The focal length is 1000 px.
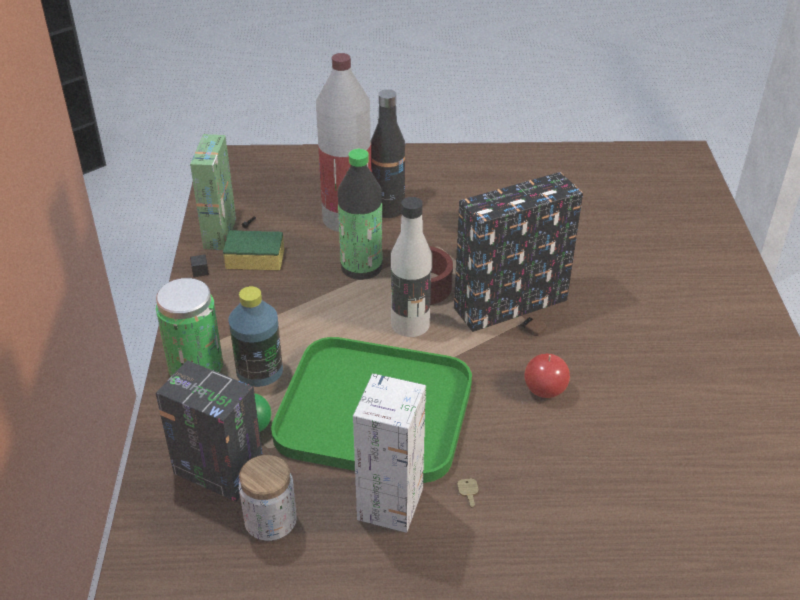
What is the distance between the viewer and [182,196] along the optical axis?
10.038 feet

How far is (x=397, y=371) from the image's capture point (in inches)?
58.27

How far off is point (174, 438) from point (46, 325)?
2.021 ft

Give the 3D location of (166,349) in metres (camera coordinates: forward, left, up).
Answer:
(1.427, 0.333, -0.071)

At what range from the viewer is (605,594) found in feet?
3.939

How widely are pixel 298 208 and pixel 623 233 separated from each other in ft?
1.891

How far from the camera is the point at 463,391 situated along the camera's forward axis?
1.450 meters

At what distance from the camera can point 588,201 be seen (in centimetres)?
181.6

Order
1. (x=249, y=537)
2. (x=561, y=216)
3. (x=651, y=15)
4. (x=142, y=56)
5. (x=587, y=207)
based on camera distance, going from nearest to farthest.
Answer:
(x=249, y=537), (x=561, y=216), (x=587, y=207), (x=142, y=56), (x=651, y=15)

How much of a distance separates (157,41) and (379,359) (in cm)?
273.0

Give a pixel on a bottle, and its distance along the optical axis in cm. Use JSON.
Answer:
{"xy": [411, 273], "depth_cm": 145.8}

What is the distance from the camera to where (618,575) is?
122.1 cm

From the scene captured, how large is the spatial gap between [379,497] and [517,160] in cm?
88.8

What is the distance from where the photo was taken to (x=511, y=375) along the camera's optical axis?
1.480 m

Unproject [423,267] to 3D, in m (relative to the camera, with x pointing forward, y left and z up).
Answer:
(1.458, -0.034, 0.047)

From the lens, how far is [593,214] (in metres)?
1.786

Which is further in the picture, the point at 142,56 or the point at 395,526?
the point at 142,56

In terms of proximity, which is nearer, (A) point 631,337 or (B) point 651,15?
(A) point 631,337
